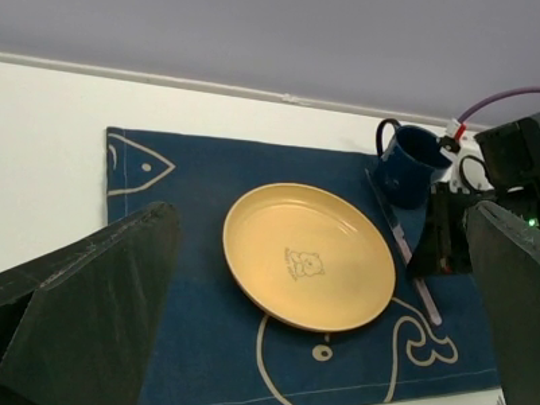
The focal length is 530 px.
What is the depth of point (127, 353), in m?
0.116
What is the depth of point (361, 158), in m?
0.780
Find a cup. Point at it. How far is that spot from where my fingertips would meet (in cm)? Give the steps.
Where the fingertips would meet: pixel (322, 210), depth ≈ 14.9 cm
Cup: pixel (414, 166), depth ≈ 69.0 cm
Ahead = object depth − fingertip depth = 69.0 − 14.9 = 54.1 cm
Right of the fingertips ≈ 9.9 cm
Down from the fingertips ≈ 0.1 cm
Total distance = √(ahead² + right² + down²) = √(54.1² + 9.9² + 0.1²) = 55.0 cm
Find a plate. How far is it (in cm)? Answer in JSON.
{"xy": [309, 254], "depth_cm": 59.6}
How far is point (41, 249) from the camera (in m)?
0.476
